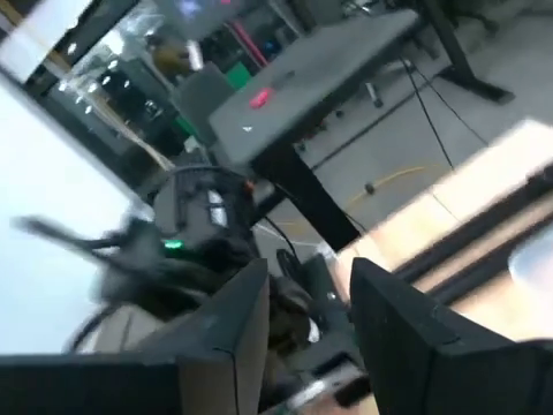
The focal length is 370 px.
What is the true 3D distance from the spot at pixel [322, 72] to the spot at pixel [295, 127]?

163 millimeters

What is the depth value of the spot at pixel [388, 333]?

75 millimeters

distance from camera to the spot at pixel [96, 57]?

2978 millimeters

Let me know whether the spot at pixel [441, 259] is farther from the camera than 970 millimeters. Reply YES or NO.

NO

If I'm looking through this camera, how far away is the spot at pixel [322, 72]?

794 millimeters

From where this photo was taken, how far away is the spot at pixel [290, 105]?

773 millimeters

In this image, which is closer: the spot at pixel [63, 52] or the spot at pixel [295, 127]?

The spot at pixel [295, 127]

